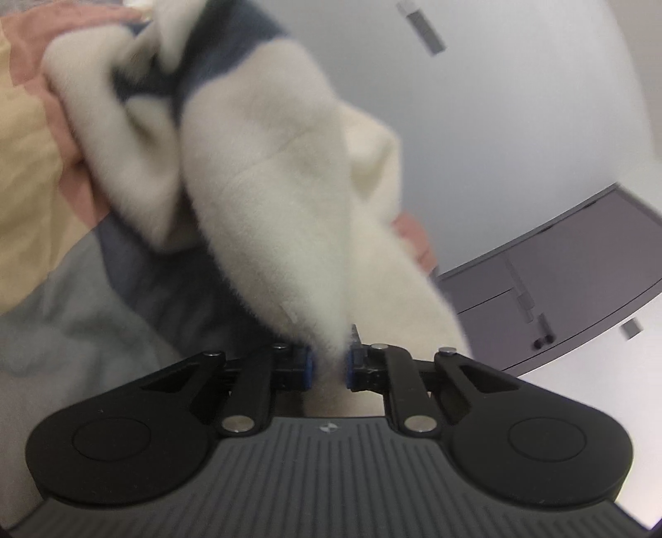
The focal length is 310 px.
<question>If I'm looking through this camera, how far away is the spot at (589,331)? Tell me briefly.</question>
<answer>Estimated at 1.05 m.</answer>
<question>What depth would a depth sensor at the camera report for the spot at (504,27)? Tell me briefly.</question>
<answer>Roughly 1.18 m.</answer>
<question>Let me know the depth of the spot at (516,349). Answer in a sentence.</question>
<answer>I'd say 1.29 m.</answer>
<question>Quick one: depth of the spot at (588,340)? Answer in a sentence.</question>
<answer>The spot at (588,340) sits about 1.03 m away.</answer>
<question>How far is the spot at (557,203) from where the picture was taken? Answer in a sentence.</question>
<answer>I'd estimate 1.71 m.</answer>
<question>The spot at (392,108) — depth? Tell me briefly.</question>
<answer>About 1.57 m from the camera.</answer>
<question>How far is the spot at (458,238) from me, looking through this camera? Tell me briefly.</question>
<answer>About 1.97 m from the camera.</answer>
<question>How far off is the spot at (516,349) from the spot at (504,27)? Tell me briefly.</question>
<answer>Around 1.76 m.</answer>
